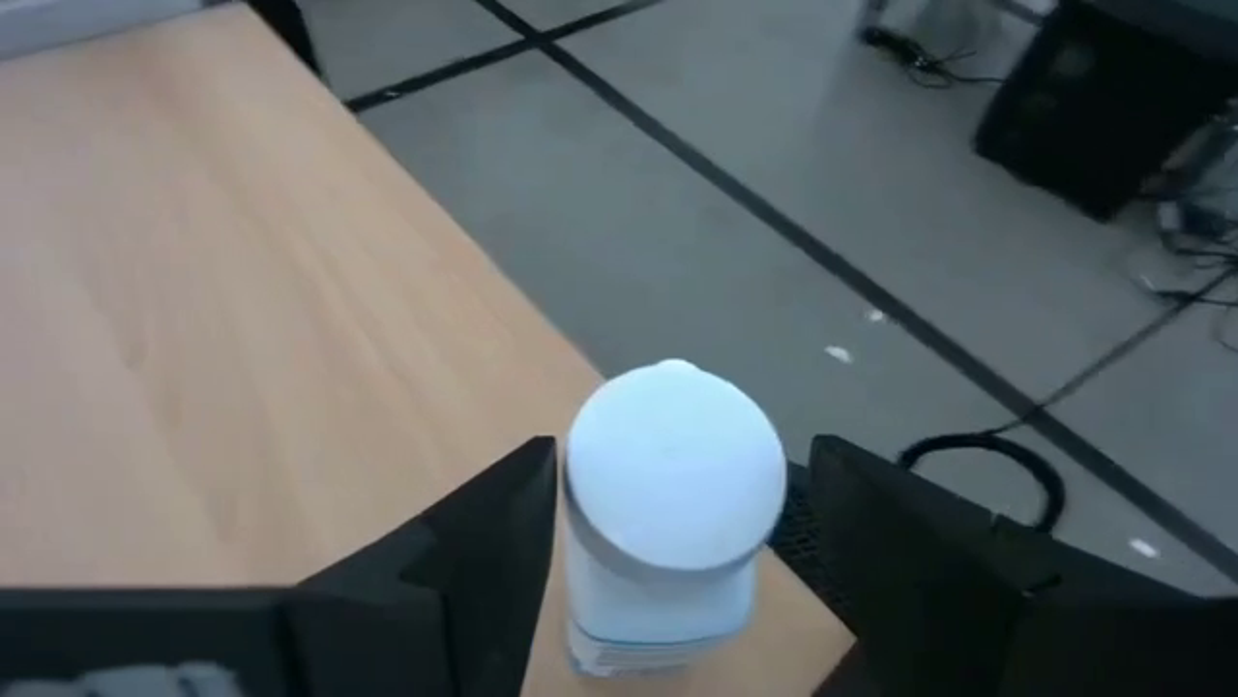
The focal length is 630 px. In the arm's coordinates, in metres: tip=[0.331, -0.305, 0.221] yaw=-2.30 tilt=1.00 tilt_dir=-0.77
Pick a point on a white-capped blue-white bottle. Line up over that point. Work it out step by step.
White-capped blue-white bottle: at (674, 508)
Spot straight below the gripper: (681, 460)
Gap right in the image ≈ -0.003 m
Gap up in the image ≈ -0.009 m
Image right, in the arm's axes = (cos(yaw), sin(yaw)) = (cos(-2.30), sin(-2.30)) = (-0.666, -0.746)
Image up, in the arm's axes = (-sin(yaw), cos(yaw)) = (0.746, -0.666)
Move = gap right * image right + gap up * image up = -0.003 * (-0.666, -0.746) + (-0.009) * (0.746, -0.666) = (-0.005, 0.008) m
Target = tip + move = (0.331, -0.305) + (-0.005, 0.008) = (0.326, -0.297) m
Length of the move = sqrt((-0.005)^2 + 0.008^2) = 0.009 m
Lined up before the move (within 0.02 m)? 0.009 < 0.02, so yes
